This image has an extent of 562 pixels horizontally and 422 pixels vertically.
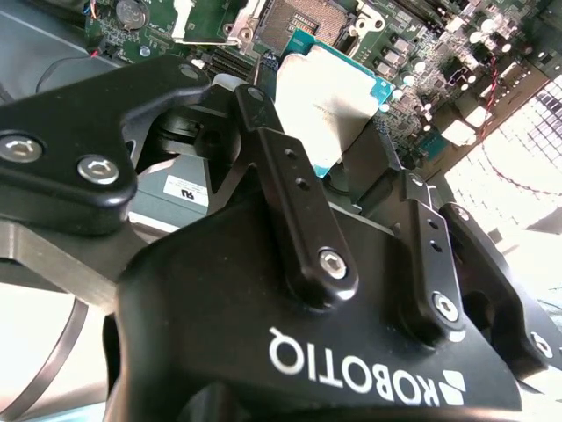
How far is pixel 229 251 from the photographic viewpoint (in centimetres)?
6.3

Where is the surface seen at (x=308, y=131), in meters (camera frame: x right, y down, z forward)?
(0.011, -0.031, 0.137)

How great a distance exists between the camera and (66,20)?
266 mm

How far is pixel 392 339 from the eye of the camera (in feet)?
0.212

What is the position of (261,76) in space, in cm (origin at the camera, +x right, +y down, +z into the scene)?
(-0.7, -4.8, 12.5)

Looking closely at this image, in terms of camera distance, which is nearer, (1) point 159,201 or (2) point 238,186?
(2) point 238,186

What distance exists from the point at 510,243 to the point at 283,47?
208 mm

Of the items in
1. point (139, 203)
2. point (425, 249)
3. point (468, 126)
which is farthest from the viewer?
point (468, 126)

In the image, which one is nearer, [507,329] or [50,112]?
[50,112]

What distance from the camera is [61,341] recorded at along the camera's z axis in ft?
0.918

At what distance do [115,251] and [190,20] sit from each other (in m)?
0.243

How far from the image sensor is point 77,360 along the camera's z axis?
283mm

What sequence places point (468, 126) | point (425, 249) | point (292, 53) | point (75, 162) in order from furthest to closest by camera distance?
point (468, 126) → point (292, 53) → point (425, 249) → point (75, 162)

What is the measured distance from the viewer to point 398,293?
0.245ft

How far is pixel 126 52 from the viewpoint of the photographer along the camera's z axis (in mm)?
271

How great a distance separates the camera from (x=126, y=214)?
6.4cm

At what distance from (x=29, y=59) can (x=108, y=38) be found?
58 mm

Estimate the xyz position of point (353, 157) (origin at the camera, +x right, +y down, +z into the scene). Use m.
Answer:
(0.030, -0.021, 0.142)

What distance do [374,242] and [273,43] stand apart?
221mm

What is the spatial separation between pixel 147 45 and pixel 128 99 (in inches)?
8.88

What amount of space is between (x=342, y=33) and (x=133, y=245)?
244 millimetres

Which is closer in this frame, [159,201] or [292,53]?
[292,53]

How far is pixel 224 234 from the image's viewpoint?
6.5 centimetres
